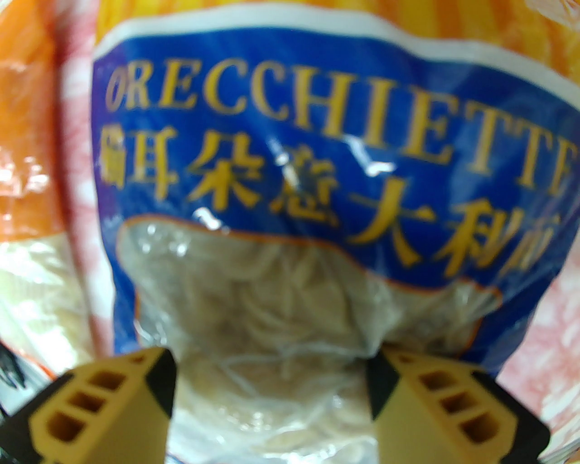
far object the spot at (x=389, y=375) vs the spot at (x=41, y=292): the spot at (x=41, y=292)
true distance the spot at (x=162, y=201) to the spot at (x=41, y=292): 10.7 cm
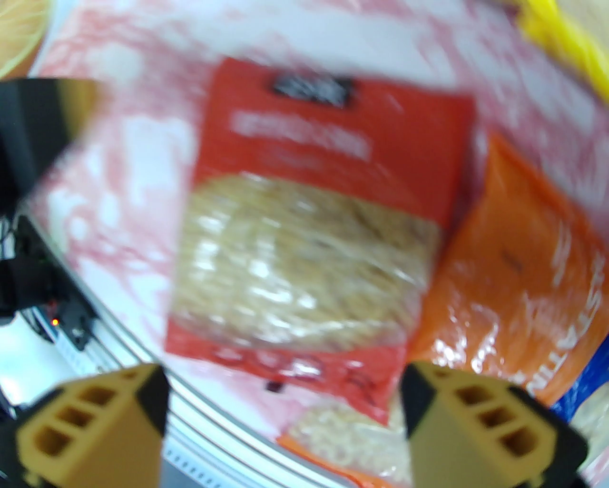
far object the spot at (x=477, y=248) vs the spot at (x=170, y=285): the spot at (x=170, y=285)
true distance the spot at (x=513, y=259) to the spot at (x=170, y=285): 24.3 cm
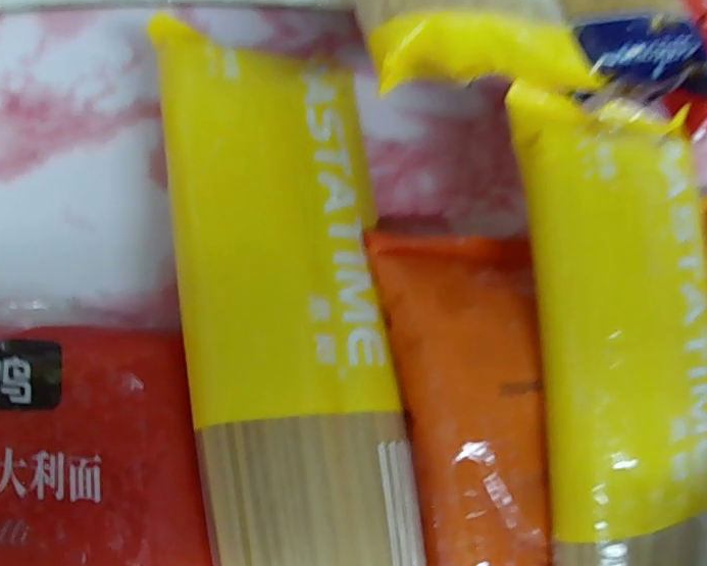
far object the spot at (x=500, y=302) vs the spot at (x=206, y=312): the spot at (x=500, y=302)
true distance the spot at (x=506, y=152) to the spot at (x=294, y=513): 20.0 cm
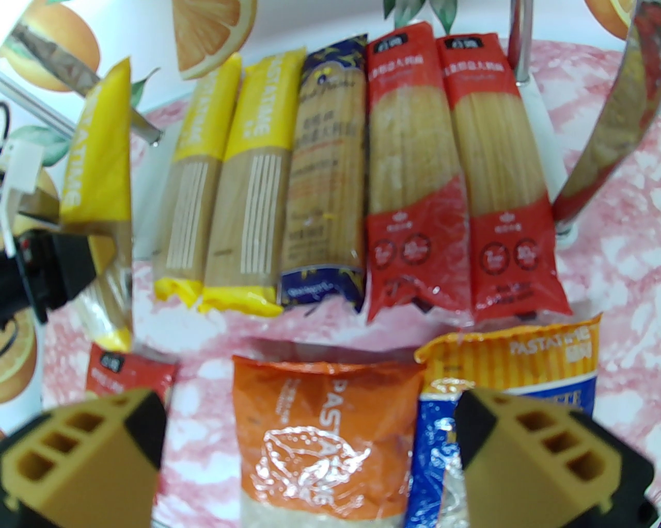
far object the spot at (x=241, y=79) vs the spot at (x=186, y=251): the spot at (x=241, y=79)
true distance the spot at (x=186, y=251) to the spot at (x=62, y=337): 45.1 cm
